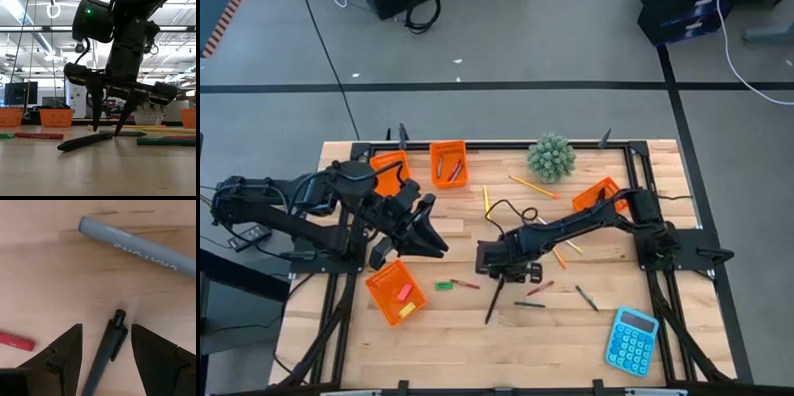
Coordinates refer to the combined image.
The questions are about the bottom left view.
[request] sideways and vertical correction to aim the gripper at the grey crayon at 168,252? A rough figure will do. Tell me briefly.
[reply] 2 cm right and 5 cm up.
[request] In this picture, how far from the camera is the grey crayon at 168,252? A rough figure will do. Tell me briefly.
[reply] Maybe 8 cm.
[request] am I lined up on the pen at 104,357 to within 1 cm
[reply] no
